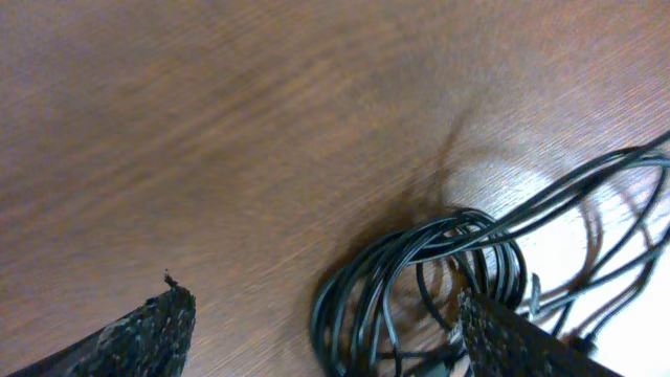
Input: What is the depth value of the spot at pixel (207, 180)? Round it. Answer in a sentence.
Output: It's about 6 inches away.
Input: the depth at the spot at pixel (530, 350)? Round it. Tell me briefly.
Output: About 3 inches from the camera.
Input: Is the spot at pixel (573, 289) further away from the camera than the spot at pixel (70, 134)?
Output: Yes.
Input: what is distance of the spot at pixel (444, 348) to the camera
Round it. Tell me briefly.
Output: Estimated at 7 inches.
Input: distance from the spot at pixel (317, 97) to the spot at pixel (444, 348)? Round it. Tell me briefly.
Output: Roughly 6 inches.
